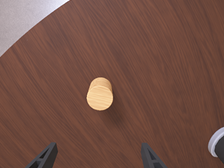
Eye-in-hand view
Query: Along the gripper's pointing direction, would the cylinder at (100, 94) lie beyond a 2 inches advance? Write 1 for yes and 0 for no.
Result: 1
